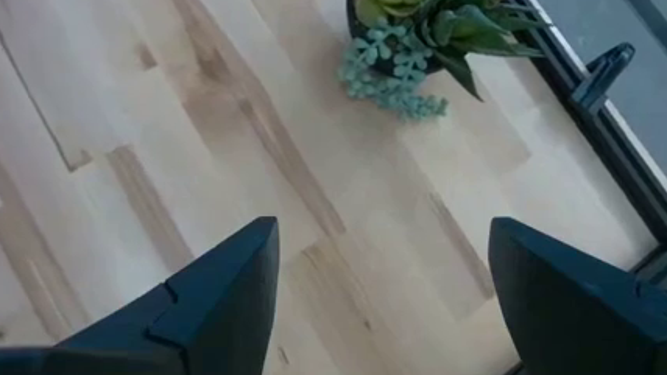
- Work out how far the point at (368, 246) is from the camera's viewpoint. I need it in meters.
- 0.372 m
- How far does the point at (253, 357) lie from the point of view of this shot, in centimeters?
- 8.8 cm
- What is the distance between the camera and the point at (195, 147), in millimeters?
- 366 mm
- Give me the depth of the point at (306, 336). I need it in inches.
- 13.9 in
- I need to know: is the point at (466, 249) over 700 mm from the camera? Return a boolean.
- false
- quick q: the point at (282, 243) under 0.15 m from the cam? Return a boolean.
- false
